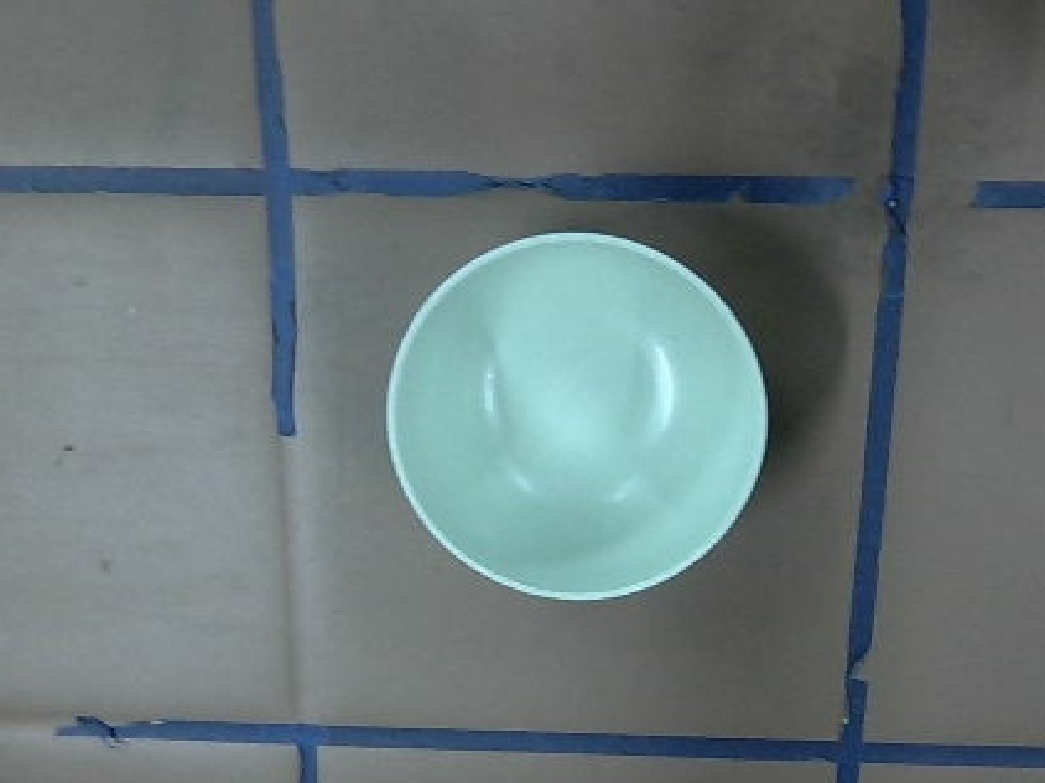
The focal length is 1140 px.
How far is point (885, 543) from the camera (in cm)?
47.2
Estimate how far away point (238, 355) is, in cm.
46.0
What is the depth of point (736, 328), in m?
0.394
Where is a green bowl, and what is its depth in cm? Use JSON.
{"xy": [580, 412], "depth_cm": 45.8}
